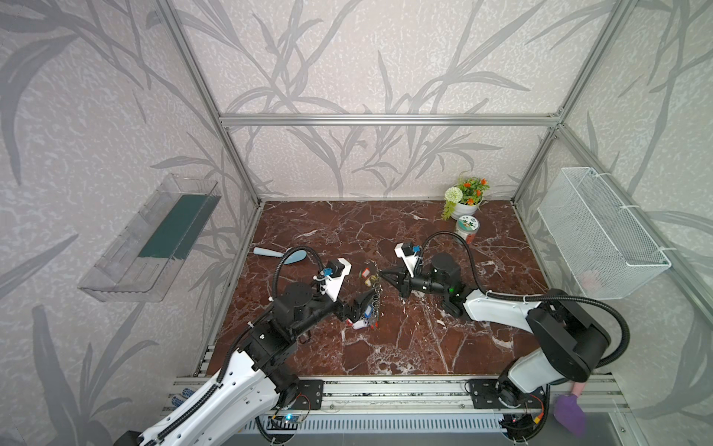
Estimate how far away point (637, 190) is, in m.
0.712
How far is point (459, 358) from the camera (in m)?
0.816
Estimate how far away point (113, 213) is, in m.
0.603
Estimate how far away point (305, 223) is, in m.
1.158
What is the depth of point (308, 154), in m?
1.108
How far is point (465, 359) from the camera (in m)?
0.812
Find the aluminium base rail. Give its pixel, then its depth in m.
(360, 404), 0.741 m
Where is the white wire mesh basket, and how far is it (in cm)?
(604, 260), 78.9 cm
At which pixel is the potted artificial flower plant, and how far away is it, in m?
(464, 198), 1.066 m
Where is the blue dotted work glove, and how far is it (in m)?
(186, 393), 0.754 m
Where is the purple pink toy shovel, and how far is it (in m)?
(567, 411), 0.718 m
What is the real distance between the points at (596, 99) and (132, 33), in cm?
127.8
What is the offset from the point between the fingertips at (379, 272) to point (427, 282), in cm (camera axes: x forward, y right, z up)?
-6.8, 12.7, -1.4
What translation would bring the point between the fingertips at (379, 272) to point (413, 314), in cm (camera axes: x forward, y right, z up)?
10.1, 11.4, -15.6
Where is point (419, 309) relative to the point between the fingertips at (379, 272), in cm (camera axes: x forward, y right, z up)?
11.0, 13.5, -14.2
